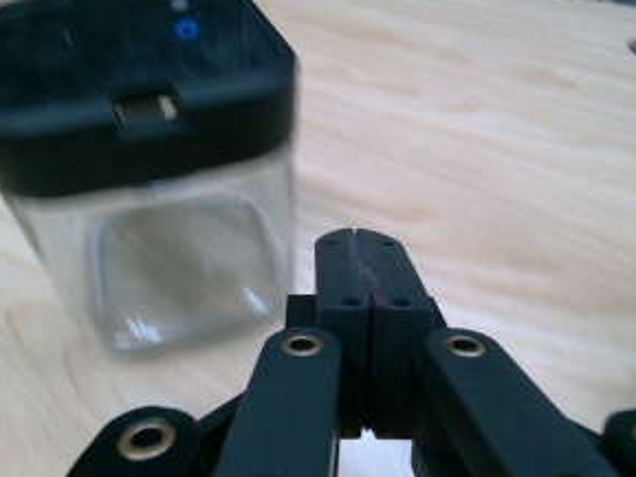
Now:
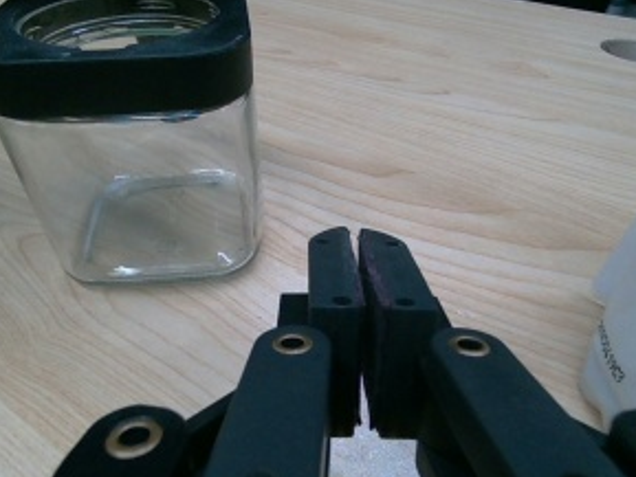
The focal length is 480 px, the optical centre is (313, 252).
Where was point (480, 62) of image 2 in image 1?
[503, 69]
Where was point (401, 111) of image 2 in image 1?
[423, 133]
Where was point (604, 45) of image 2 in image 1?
[631, 45]
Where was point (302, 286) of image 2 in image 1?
hidden
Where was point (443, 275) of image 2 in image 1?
hidden
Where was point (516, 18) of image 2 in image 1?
[535, 12]
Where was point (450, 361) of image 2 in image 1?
on the gripper
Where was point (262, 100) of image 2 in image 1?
hidden
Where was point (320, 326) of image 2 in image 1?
on the gripper
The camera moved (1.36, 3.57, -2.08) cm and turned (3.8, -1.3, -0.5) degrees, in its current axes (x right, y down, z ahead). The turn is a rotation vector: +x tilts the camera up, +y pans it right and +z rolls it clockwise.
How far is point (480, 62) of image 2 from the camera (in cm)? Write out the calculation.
Same point in image 1: (503, 69)
Lens distortion: small
Without the rotation = (503, 69) rotated by (-3.8, 1.3, 0.5) degrees = (513, 105)
Disparity in y = 105 − 62 = 43 px
Pixels from centre = 105 − 252 = -147 px
Depth = (focal length × move down − pixels from centre × move ahead) / disparity = (480 × 3.57 − (-147) × (-2.08)) / 43 = (1713.6 − 305.76) / 43 = 1407.84 / 43 = 32.7 cm
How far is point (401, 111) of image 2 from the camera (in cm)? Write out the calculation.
Same point in image 1: (423, 133)
Lens distortion: small
Without the rotation = (423, 133) rotated by (-3.8, 1.3, 0.5) degrees = (434, 167)
Disparity in y = 167 − 111 = 56 px
Pixels from centre = 167 − 252 = -85 px
Depth = (focal length × move down − pixels from centre × move ahead) / disparity = (480 × 3.57 − (-85) × (-2.08)) / 56 = (1713.6 − 176.8) / 56 = 1536.8 / 56 = 27.4 cm
